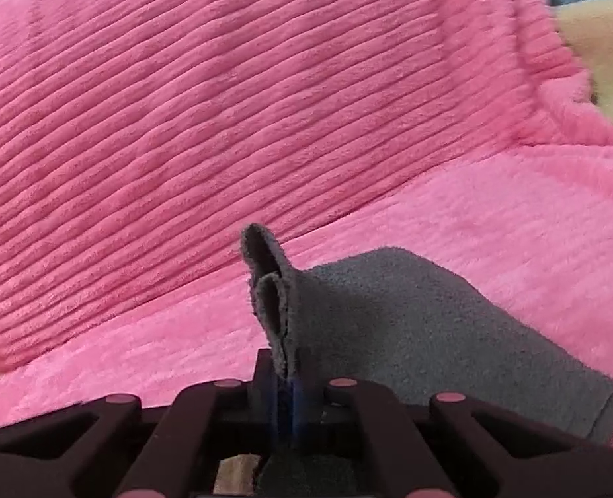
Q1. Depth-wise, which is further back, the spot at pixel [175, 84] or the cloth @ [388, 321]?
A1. The spot at pixel [175, 84]

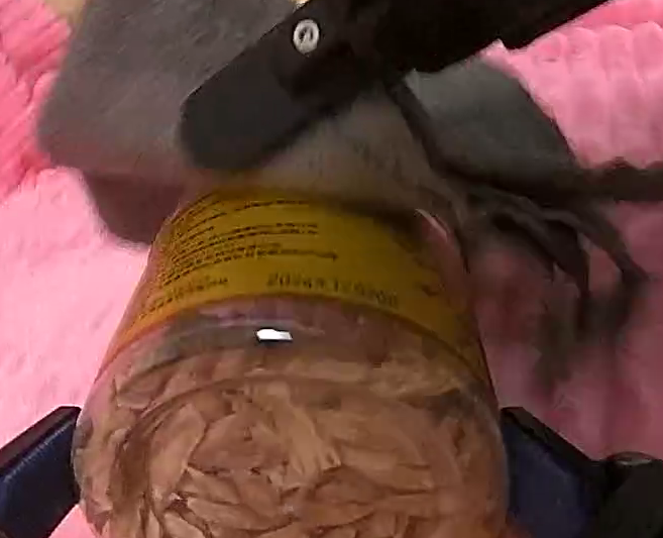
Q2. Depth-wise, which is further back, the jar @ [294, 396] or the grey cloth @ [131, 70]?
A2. The grey cloth

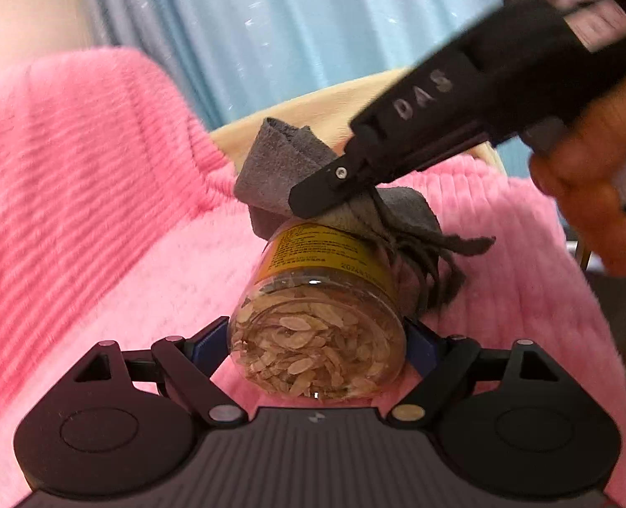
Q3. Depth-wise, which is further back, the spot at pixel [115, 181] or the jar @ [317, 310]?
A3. The spot at pixel [115, 181]

